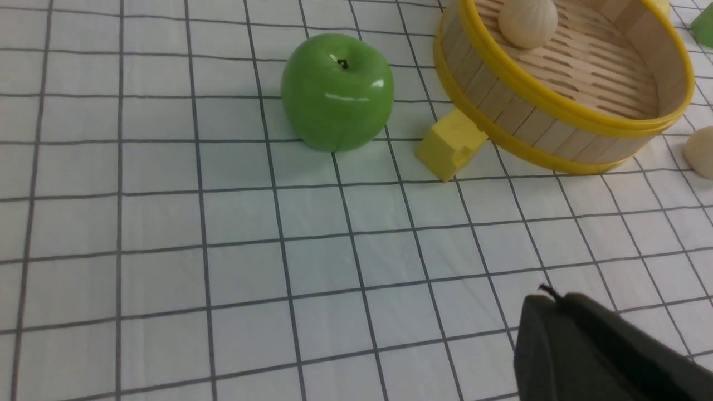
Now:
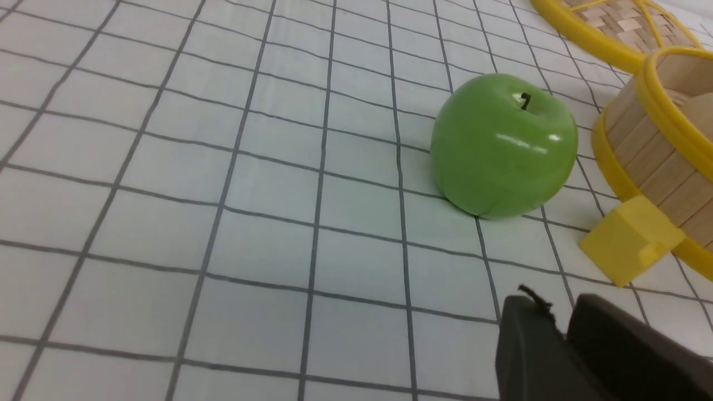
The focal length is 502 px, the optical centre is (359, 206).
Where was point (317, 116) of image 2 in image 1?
[184, 85]
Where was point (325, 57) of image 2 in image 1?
[182, 18]
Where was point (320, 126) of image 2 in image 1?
[188, 95]
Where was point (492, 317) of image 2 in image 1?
[345, 231]
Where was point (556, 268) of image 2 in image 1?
[396, 179]
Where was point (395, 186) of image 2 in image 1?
[262, 139]
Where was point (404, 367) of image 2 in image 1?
[281, 283]
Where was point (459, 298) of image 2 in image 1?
[319, 222]
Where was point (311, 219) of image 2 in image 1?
[195, 187]
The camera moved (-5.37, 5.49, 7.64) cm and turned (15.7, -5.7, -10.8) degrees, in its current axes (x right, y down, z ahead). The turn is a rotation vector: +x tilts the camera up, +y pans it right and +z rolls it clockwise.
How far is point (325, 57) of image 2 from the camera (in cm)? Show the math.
Same point in image 1: (182, 18)
Lens distortion: small
Without the rotation = (182, 18) rotated by (-15.7, 5.7, 10.8) degrees = (268, 144)
Disparity in y = 144 - 57 = 87 px
Pixels from centre = 144 - 206 = -62 px
Depth = (focal length · move down - pixels from centre · move ahead) / disparity = (502 · 5.49 - (-62) · 7.64) / 87 = (2755.98 - (-473.68)) / 87 = 3229.66 / 87 = 37.1 cm
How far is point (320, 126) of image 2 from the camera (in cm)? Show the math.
Same point in image 1: (188, 95)
Lens distortion: small
Without the rotation = (188, 95) rotated by (-15.7, 5.7, 10.8) degrees = (256, 211)
Disparity in y = 211 - 126 = 85 px
Pixels from centre = 211 - 206 = 5 px
Depth = (focal length · move down - pixels from centre · move ahead) / disparity = (502 · 5.49 - 5 · 7.64) / 85 = (2755.98 - 38.2) / 85 = 2717.78 / 85 = 32.0 cm
